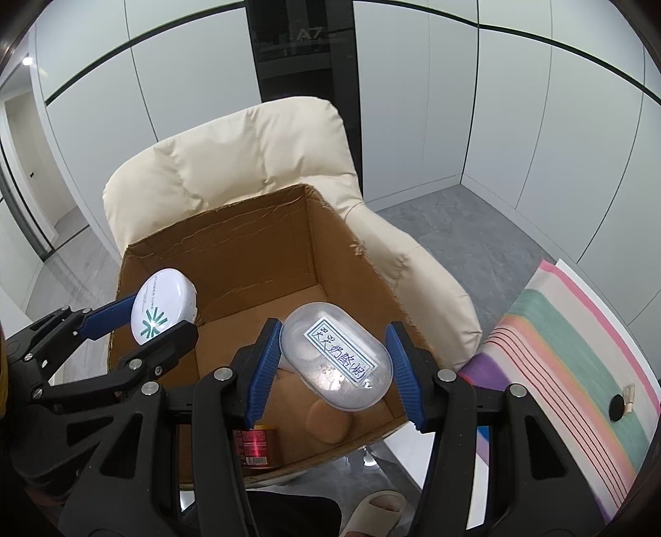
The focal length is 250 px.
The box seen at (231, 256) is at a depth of 36.6 cm.
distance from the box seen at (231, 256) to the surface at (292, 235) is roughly 9.8 cm
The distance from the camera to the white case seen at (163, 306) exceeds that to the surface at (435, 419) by 6.8 cm.
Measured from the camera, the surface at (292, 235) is 38.4 cm away.
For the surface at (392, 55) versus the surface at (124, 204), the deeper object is the surface at (392, 55).
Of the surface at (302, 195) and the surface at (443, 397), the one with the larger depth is the surface at (302, 195).
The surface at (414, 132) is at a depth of 105.3 cm.
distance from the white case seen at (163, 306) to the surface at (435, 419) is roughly 15.1 cm
